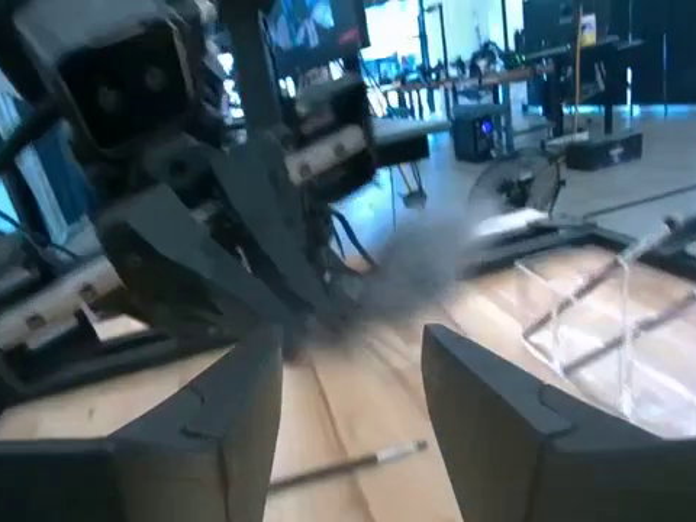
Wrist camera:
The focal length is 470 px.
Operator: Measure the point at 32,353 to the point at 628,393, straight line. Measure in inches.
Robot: around 15.1in
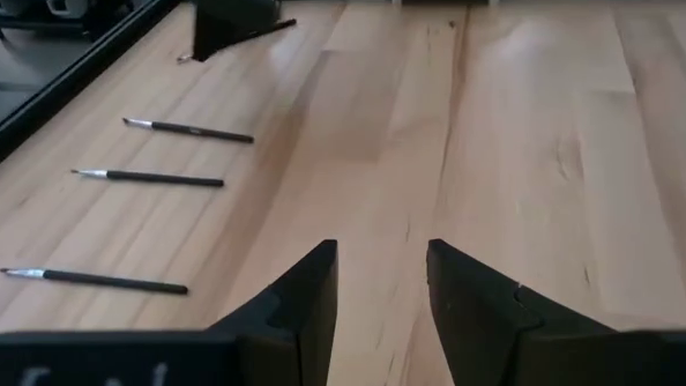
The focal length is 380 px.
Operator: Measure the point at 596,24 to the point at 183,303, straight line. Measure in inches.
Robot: around 16.9in
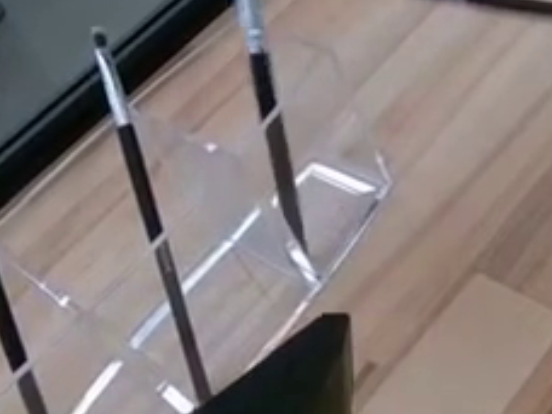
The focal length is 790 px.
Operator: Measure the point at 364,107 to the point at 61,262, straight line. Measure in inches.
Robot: around 6.3in
